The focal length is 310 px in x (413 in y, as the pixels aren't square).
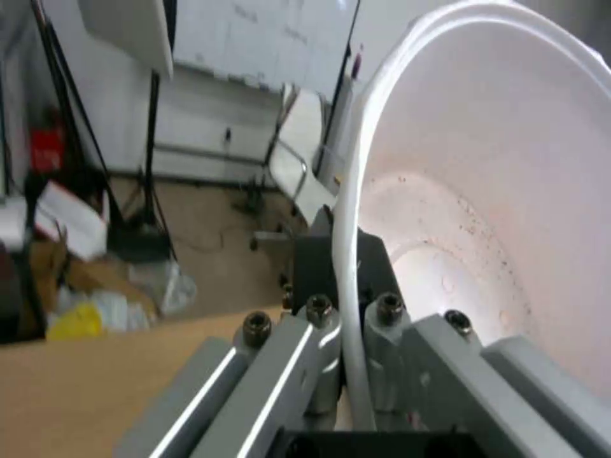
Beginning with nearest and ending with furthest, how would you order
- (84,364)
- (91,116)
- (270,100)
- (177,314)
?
1. (84,364)
2. (177,314)
3. (91,116)
4. (270,100)

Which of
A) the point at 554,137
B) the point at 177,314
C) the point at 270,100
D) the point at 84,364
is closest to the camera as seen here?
the point at 554,137

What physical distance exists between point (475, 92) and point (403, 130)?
1.91 inches

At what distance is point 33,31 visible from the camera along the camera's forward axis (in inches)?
76.02

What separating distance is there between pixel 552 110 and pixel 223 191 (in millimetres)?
3023

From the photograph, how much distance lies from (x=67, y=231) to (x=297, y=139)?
154.4cm

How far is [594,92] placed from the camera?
18.2 cm

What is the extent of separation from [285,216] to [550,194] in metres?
2.938

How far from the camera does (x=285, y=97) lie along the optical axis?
226.2cm

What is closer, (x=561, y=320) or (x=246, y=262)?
(x=561, y=320)

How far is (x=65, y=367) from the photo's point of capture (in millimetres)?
466

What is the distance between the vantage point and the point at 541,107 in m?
0.196

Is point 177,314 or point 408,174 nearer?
point 408,174

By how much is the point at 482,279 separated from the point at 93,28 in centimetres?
172.5

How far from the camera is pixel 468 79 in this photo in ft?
0.625

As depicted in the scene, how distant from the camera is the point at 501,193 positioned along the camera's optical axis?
22.4 centimetres

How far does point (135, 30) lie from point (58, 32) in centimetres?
124.0

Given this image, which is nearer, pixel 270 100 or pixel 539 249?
pixel 539 249

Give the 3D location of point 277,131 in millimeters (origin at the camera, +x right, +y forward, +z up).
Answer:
(-202, 2269, 534)

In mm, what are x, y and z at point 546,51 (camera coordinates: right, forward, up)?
(141, 180, 78)

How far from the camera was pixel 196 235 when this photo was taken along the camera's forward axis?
237.5 cm

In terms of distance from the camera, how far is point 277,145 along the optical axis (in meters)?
2.266

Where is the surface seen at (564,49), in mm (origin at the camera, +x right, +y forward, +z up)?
(150, 177, 78)
